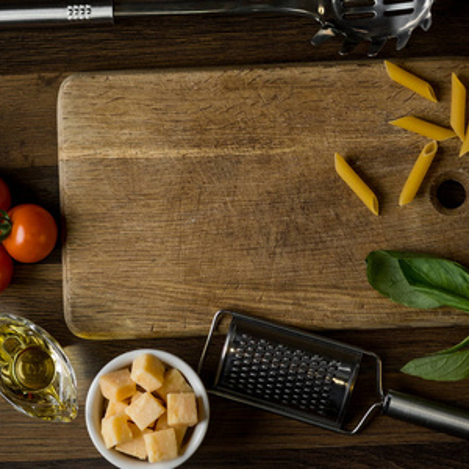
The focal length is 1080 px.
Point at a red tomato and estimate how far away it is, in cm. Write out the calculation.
Pixel: (30, 233)
Edges: (27, 261), (35, 205)
Size in the image = sqrt((35 - 27)^2 + (261 - 205)^2) = 57 px
True size ≈ 3.7 cm
Distance from the camera = focal length * true size / size in the image = 1080 * 3.7 / 57 = 70.1 cm
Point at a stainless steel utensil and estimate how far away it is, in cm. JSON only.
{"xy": [330, 386], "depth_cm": 72.3}
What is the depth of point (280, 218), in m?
0.724
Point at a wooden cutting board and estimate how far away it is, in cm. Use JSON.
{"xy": [255, 196], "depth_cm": 72.3}
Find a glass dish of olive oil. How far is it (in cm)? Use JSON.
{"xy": [25, 366], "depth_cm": 73.0}
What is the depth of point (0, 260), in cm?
71.1
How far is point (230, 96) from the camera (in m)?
0.722
